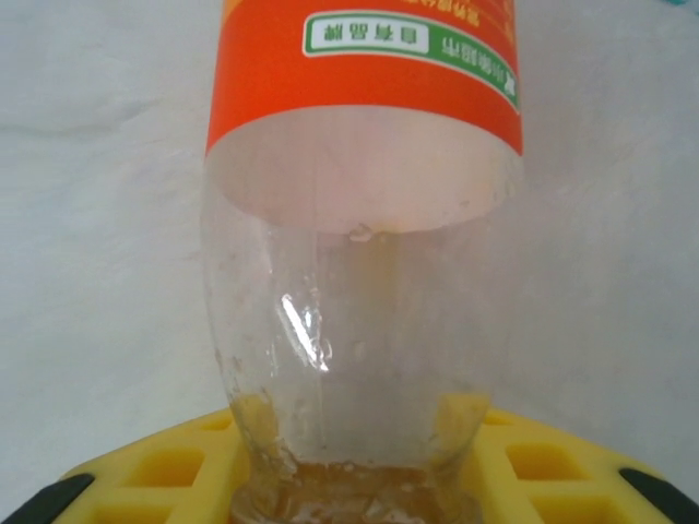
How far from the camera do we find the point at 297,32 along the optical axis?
7.4 centimetres

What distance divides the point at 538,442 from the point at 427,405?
21mm

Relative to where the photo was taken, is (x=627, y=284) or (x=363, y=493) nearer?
(x=363, y=493)

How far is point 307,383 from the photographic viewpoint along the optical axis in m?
0.065

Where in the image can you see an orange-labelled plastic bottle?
(360, 98)

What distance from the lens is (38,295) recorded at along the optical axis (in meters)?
0.129

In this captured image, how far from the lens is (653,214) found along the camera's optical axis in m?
0.118

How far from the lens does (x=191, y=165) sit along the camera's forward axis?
0.136 meters

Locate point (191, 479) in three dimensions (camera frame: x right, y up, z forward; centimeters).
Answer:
(-2.5, -3.6, 7.1)

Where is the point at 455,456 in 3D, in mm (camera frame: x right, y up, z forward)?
(17, -30, 66)

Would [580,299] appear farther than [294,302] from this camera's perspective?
Yes

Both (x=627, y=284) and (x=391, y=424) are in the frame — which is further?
(x=627, y=284)

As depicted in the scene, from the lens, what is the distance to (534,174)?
124 millimetres

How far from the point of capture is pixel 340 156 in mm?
70

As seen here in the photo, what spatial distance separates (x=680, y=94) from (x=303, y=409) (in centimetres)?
14.3

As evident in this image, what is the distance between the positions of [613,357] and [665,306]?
0.066 feet

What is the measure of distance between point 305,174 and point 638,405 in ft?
0.331

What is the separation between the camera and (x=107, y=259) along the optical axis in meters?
0.130
